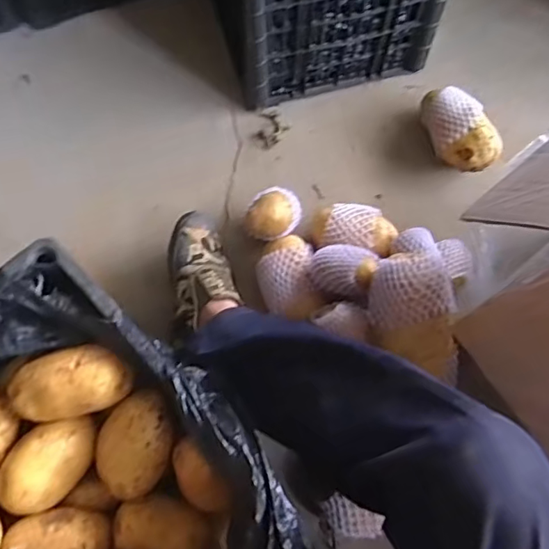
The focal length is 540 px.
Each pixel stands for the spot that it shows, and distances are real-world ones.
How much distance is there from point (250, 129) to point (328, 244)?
0.929 feet

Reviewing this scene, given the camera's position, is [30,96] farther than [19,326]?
Yes

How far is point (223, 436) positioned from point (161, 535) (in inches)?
5.54

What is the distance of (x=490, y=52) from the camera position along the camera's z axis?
0.993m

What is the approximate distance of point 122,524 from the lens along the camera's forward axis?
0.547 meters

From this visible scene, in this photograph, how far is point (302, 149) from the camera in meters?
0.922

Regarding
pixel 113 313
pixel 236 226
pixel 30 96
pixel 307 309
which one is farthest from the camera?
pixel 30 96

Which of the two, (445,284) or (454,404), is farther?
(445,284)

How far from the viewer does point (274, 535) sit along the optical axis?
0.446m

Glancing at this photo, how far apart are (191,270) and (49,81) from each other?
496 millimetres

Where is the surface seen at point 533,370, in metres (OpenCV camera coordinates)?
(0.249, 0.092, 0.509)

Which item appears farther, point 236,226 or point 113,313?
point 236,226

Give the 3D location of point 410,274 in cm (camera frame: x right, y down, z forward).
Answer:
(16.6, 0.0, 65.1)

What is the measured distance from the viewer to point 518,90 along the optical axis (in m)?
0.961

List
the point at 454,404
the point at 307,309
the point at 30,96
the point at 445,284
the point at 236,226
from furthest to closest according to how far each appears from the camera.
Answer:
the point at 30,96
the point at 236,226
the point at 307,309
the point at 445,284
the point at 454,404

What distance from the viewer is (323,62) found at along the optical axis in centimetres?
90.1

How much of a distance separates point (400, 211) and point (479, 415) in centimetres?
49.3

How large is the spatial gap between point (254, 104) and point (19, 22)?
45.6cm

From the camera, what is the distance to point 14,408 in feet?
1.745

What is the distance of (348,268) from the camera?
2.349 ft

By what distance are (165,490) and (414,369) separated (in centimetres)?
29.3

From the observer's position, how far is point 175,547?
0.533 meters

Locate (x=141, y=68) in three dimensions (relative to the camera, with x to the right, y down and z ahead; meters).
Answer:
(-0.238, -0.369, 0.975)
